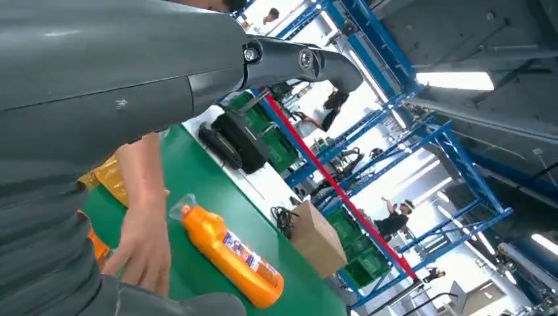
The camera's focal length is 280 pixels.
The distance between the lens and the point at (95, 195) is 0.448m.
